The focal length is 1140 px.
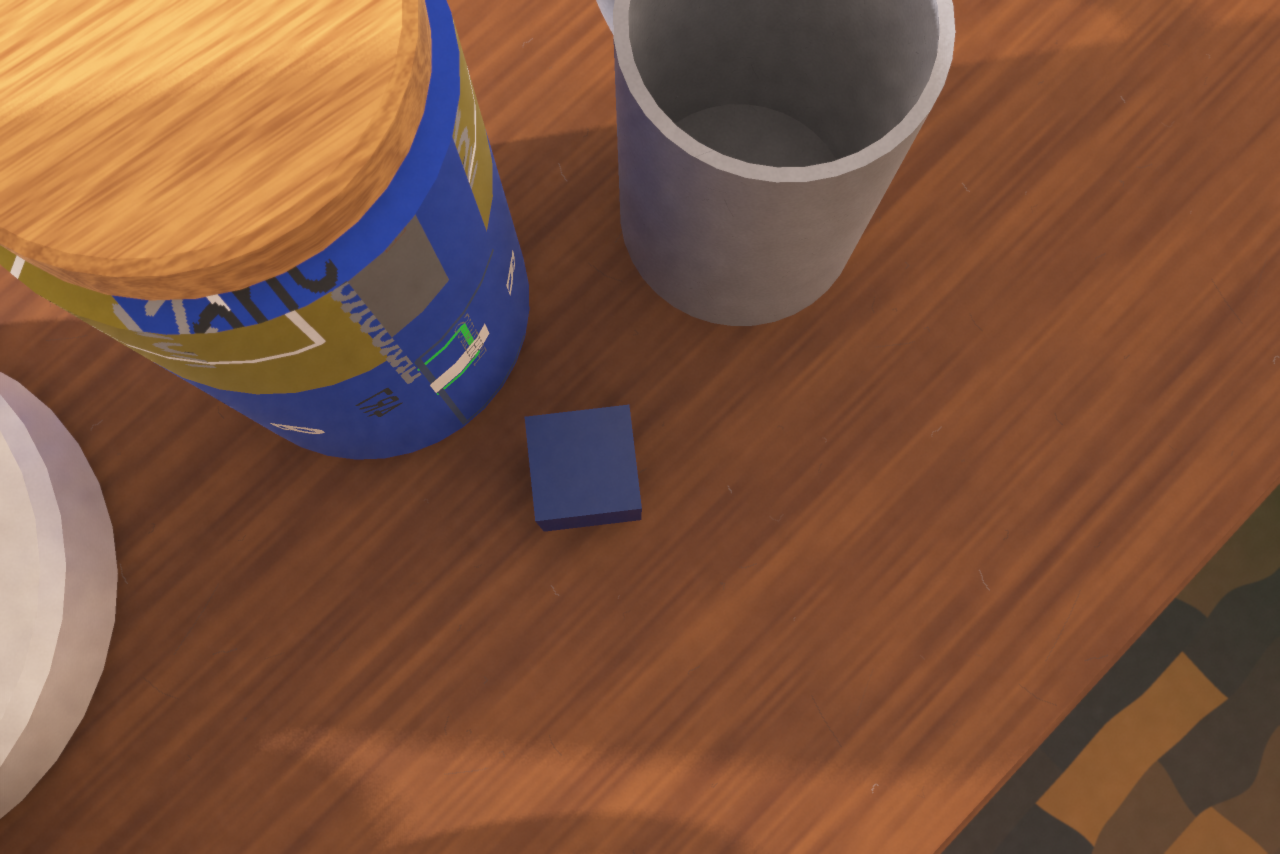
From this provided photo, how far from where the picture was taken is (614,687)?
0.292 metres

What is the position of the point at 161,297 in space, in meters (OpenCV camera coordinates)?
(-0.071, -0.019, 0.170)

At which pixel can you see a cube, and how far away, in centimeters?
[583, 468], 27.7 centimeters

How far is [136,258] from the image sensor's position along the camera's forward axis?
159mm

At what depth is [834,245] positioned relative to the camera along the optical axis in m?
0.261

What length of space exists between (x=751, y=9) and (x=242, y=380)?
5.83 inches

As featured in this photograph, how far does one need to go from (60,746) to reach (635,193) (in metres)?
0.196

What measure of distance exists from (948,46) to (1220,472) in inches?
6.02

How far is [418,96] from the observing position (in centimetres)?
17.2

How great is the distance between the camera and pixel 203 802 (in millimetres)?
286

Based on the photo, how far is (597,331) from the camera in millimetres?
310

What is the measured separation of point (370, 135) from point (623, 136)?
9.2cm

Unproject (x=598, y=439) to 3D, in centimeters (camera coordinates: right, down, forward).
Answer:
(-1.0, 0.3, 27.8)

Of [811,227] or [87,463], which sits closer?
[811,227]

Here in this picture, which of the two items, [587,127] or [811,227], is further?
[587,127]

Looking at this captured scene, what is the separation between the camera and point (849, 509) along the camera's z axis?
30.1 cm

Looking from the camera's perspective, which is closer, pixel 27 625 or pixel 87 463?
pixel 27 625

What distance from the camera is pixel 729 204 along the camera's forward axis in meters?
0.228
